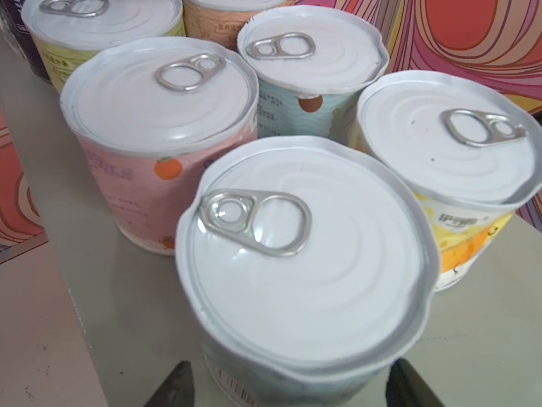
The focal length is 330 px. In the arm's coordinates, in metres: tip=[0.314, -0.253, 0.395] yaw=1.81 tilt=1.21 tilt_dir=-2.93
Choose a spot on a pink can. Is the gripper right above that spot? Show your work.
Pink can: at (160, 100)
Spot straight below the gripper: (286, 384)
Gap right in the picture ≈ -0.052 m
Gap up in the picture ≈ 0.088 m
Picture right, in the arm's axes = (cos(yaw), sin(yaw)) = (cos(1.81), sin(1.81)) = (-0.237, 0.972)
Picture up, in the arm's axes = (-sin(yaw), cos(yaw)) = (-0.972, -0.237)
Move = gap right * picture right + gap up * picture up = -0.052 * (-0.237, 0.972) + 0.088 * (-0.972, -0.237) = (-0.073, -0.071) m
Goal = tip + move = (0.314, -0.253) + (-0.073, -0.071) = (0.241, -0.324) m
Length of the move = sqrt((-0.073)^2 + (-0.071)^2) = 0.102 m
Lined up (within 0.02 m)? 0.102 >= 0.02, so no
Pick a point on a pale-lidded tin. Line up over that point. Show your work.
Pale-lidded tin: at (307, 255)
Spot straight below the gripper: (286, 384)
Gap right in the picture ≈ 0.004 m
Gap up in the picture ≈ 0.026 m
Picture right, in the arm's axes = (cos(yaw), sin(yaw)) = (cos(1.81), sin(1.81)) = (-0.237, 0.972)
Picture up, in the arm's axes = (-sin(yaw), cos(yaw)) = (-0.972, -0.237)
Move = gap right * picture right + gap up * picture up = 0.004 * (-0.237, 0.972) + 0.026 * (-0.972, -0.237) = (-0.026, -0.002) m
Goal = tip + move = (0.314, -0.253) + (-0.026, -0.002) = (0.288, -0.255) m
Length of the move = sqrt((-0.026)^2 + (-0.002)^2) = 0.026 m
Lined up to begin with (within 0.02 m)? 0.026 >= 0.02, so no
